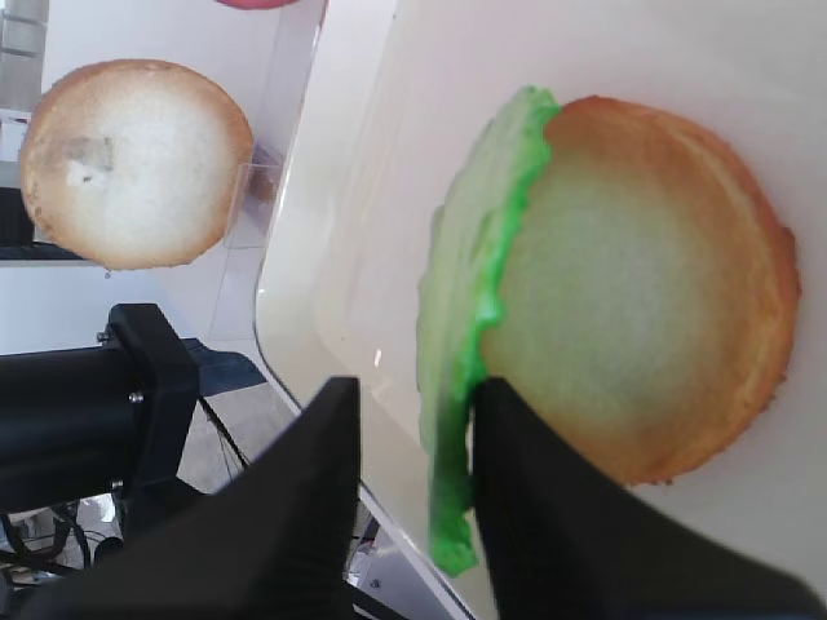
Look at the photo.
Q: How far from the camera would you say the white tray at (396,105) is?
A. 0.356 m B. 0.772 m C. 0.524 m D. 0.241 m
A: D.
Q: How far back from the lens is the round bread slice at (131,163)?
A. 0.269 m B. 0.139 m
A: A.
